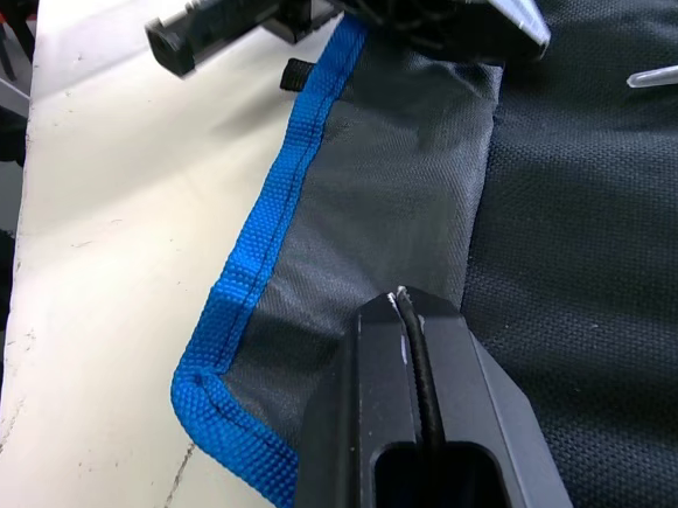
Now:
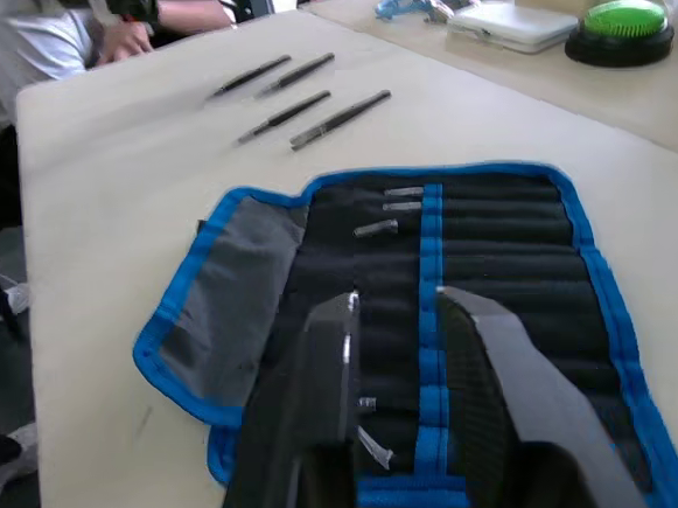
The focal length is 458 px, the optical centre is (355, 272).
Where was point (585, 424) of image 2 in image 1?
on the gripper
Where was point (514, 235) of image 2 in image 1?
out of view
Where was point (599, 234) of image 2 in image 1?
out of view
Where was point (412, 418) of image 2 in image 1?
out of view
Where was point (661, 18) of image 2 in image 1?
out of view
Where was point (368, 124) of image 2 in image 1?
out of view
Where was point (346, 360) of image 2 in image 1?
on the gripper
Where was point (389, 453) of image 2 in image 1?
out of view
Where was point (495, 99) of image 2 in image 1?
out of view
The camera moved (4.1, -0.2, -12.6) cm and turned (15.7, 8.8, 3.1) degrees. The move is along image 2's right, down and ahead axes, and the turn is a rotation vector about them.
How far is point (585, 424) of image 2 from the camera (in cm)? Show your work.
In image 1: it moves with the camera, so can't triangulate
Estimated depth ≈ 5.9 cm
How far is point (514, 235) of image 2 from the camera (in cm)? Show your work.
In image 1: out of view, so can't triangulate
Estimated depth ≈ 23.5 cm
